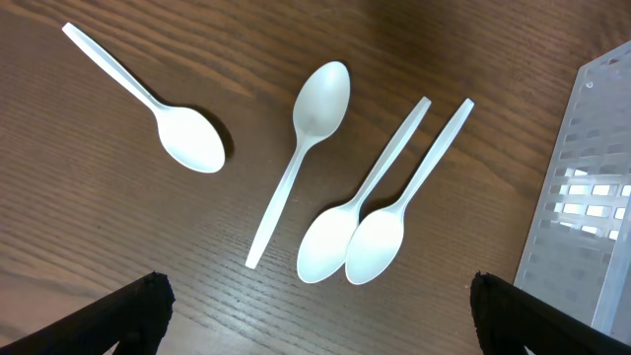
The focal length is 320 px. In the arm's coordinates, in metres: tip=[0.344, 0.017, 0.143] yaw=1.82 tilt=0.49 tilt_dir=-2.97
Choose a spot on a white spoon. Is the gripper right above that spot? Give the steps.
White spoon: at (378, 237)
Spot straight below the gripper: (308, 230)
Gap right in the image ≈ 0.052 m
Gap up in the image ≈ -0.005 m
Image right, in the arm's axes = (cos(yaw), sin(yaw)) = (cos(1.82), sin(1.82)) = (-0.247, 0.969)
Image up, in the arm's axes = (-sin(yaw), cos(yaw)) = (-0.969, -0.247)
Move = gap right * image right + gap up * image up = 0.052 * (-0.247, 0.969) + (-0.005) * (-0.969, -0.247) = (-0.008, 0.052) m
Target = tip + move = (0.344, 0.017) + (-0.008, 0.052) = (0.336, 0.069) m
Distance to move = sqrt((-0.008)^2 + 0.052^2) = 0.053 m
Lined up (within 0.02 m)? 0.053 >= 0.02, so no
